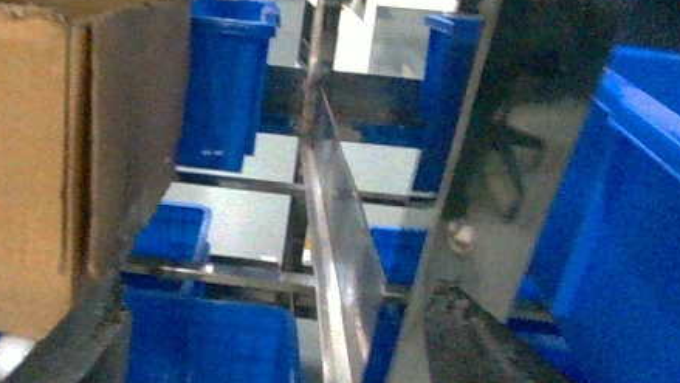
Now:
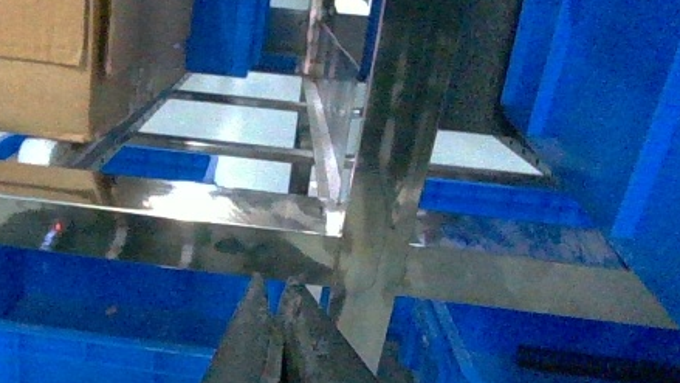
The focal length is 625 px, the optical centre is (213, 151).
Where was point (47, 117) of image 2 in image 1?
[24, 316]
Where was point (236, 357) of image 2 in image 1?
on the gripper
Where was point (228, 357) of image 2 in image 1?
on the gripper
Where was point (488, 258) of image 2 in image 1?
out of view
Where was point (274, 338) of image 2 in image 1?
on the gripper
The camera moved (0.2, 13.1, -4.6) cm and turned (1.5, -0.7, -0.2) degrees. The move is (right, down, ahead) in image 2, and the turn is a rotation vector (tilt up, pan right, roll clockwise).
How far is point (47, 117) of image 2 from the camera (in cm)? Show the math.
Match in image 1: (24, 316)
Lens distortion: small
Corrected for the turn = (24, 316) rotated by (-1.5, 0.7, 0.2) degrees = (30, 332)
Shift in y = 332 - 117 = 215 px
Pixels from centre = 332 - 151 = 181 px
Depth = (focal length · move down - pixels from centre · move ahead) / shift = (625 · 13.1 - 181 · (-4.6)) / 215 = (8187.5 - (-832.6)) / 215 = 9020.1 / 215 = 42.0 cm
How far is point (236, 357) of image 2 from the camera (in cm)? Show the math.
Match in image 1: it moves with the camera, so can't triangulate
Estimated depth ≈ 7.8 cm
